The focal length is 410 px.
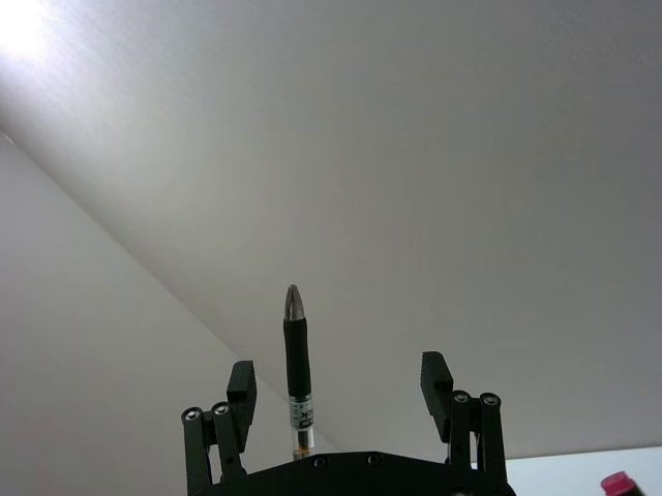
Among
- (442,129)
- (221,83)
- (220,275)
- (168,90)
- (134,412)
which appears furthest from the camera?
(134,412)

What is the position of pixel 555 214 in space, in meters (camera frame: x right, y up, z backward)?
(0.159, 0.024, -0.283)

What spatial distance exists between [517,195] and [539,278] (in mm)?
77

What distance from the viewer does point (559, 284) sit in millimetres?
315

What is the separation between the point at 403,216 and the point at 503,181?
0.319 feet

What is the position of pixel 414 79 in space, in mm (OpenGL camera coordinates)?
(60, 118, -282)

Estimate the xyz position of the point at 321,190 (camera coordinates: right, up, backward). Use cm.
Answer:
(-0.7, 5.8, -40.8)

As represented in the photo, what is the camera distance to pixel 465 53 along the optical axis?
0.25 meters

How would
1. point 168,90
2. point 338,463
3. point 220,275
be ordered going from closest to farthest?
point 338,463 → point 168,90 → point 220,275

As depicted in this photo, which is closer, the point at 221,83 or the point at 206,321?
the point at 221,83

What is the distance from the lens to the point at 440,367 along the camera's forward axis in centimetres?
15.9

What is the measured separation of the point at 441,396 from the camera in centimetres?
15.5

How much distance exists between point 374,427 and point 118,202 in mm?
653

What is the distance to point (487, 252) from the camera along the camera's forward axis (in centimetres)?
33.6

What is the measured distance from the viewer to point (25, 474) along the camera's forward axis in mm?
773

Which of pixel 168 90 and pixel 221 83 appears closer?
pixel 221 83

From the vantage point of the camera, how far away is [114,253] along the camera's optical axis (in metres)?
1.03

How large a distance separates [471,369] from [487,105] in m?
0.29

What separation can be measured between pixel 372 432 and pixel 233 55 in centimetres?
63.4

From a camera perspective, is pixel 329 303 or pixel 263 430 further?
pixel 263 430

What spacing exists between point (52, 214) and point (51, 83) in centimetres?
47.1

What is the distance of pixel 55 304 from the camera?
931 mm

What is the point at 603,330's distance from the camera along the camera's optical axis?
0.32 metres
